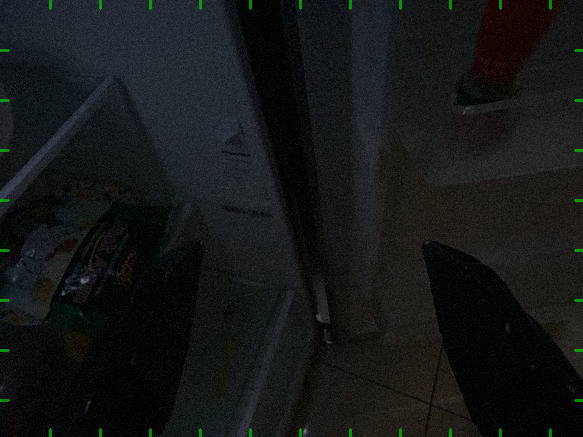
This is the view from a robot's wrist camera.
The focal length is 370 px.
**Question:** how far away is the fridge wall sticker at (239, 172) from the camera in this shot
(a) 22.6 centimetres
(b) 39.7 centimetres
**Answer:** (b) 39.7 centimetres

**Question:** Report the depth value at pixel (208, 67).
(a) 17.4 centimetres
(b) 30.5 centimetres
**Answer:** (b) 30.5 centimetres

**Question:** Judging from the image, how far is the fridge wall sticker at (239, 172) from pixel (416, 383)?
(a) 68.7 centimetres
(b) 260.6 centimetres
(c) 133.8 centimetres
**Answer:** (a) 68.7 centimetres

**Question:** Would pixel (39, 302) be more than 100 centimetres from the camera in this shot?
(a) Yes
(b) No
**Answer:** (b) No

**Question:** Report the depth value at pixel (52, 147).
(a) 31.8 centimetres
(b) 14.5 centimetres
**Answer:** (a) 31.8 centimetres

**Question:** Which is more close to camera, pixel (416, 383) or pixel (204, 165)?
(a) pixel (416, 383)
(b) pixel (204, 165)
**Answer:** (b) pixel (204, 165)

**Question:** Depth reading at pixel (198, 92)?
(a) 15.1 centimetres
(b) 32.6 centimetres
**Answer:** (b) 32.6 centimetres

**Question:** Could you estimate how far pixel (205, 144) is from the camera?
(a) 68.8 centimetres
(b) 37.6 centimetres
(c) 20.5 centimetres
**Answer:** (b) 37.6 centimetres

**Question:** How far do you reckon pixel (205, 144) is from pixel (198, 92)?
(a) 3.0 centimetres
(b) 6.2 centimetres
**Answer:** (b) 6.2 centimetres

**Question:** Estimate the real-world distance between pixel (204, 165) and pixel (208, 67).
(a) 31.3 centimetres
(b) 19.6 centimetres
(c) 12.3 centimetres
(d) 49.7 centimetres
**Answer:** (c) 12.3 centimetres

